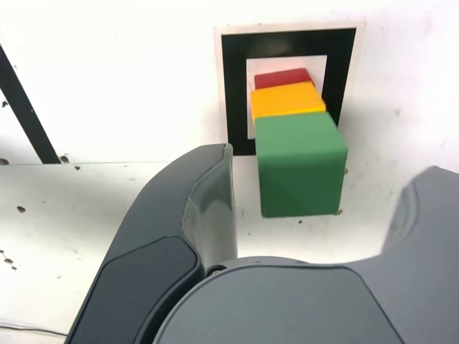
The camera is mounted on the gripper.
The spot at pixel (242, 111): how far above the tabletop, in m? 0.000 m
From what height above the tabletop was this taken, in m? 0.224 m
